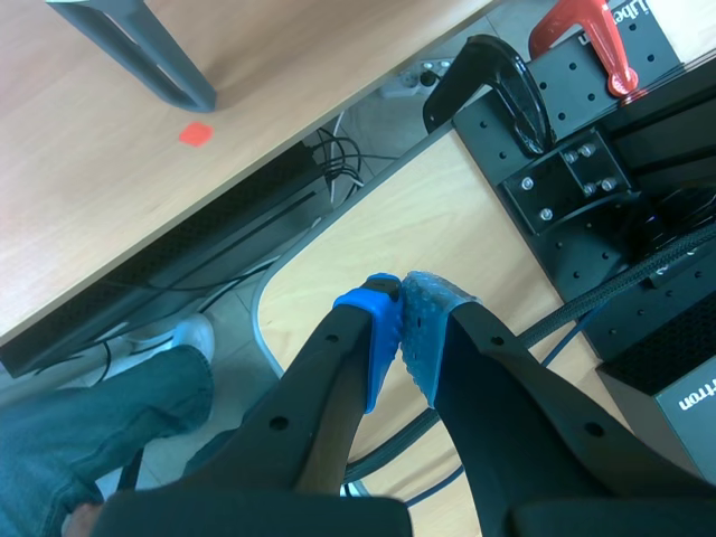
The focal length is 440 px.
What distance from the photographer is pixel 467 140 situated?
370mm

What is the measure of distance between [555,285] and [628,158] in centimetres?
12.2

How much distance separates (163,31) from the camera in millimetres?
247

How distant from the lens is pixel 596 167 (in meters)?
0.329

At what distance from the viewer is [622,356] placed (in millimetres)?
381

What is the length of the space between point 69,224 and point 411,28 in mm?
347

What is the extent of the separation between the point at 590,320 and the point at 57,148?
0.490 metres

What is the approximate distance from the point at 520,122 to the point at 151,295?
490 mm

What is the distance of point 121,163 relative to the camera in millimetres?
384

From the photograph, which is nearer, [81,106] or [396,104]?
[81,106]

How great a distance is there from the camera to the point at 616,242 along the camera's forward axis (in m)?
0.374

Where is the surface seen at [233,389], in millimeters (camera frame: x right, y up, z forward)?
(-327, -289, 1123)

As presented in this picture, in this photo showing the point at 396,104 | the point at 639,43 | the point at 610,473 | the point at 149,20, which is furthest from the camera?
the point at 396,104

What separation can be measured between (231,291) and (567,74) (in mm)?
917

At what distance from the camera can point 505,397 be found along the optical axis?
0.266 ft

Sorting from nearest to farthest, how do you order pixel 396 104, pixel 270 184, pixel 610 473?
pixel 610 473 < pixel 270 184 < pixel 396 104

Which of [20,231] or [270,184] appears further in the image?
[270,184]

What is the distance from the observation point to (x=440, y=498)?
1.309ft

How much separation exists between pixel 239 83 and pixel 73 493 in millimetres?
684

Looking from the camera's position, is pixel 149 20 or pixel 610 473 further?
pixel 149 20

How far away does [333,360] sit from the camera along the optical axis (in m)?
0.084

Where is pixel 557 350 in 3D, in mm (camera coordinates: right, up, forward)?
(173, -65, 387)

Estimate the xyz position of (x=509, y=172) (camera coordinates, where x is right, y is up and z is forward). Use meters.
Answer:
(0.125, 0.088, 0.371)
